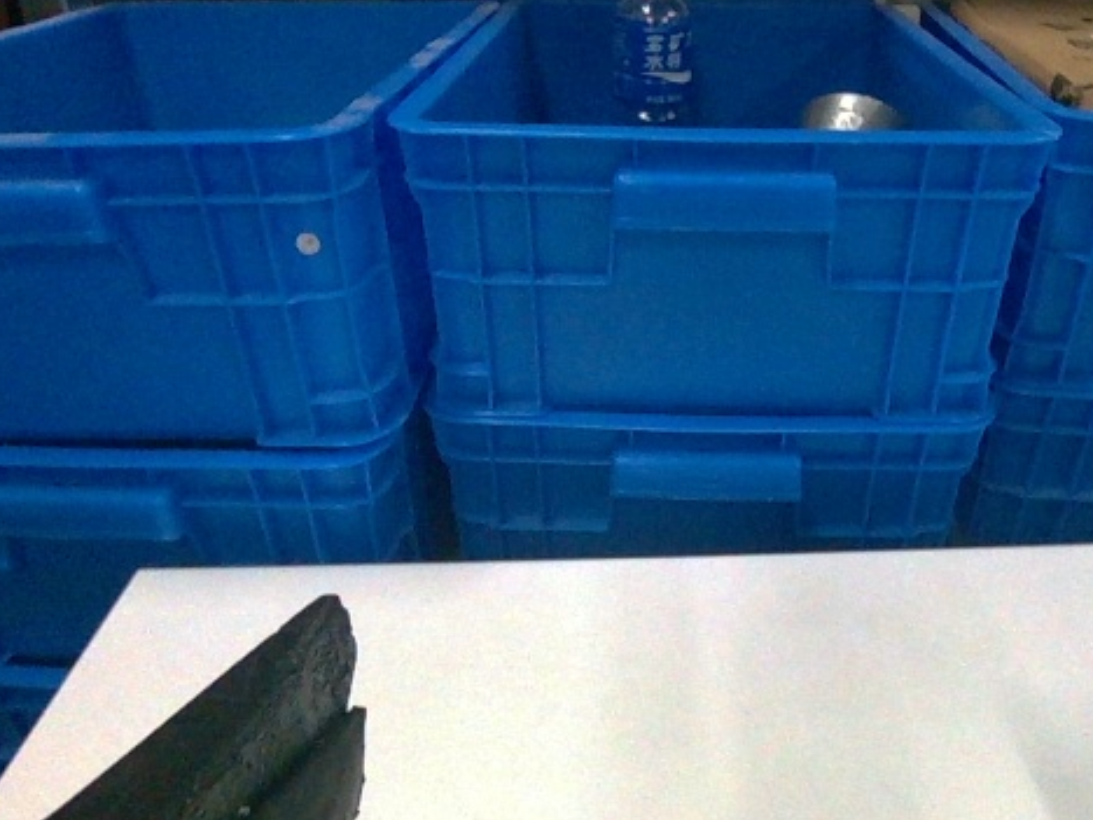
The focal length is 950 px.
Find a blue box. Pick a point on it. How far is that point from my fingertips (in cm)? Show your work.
Where the fingertips would meet: at (745, 609), depth ≈ 10.0 cm
Blue box: at (739, 265), depth ≈ 46.3 cm
Ahead = object depth - fingertip depth = 46.3 - 10.0 = 36.3 cm
Right of the fingertips ≈ 2.9 cm
Down from the fingertips ≈ -8.7 cm
Total distance = sqrt(ahead^2 + right^2 + down^2) = sqrt(36.3^2 + 2.9^2 + (-8.7)^2) = 37.4 cm
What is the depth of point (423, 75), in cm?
50.7
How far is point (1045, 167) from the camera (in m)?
0.444
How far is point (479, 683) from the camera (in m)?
0.419
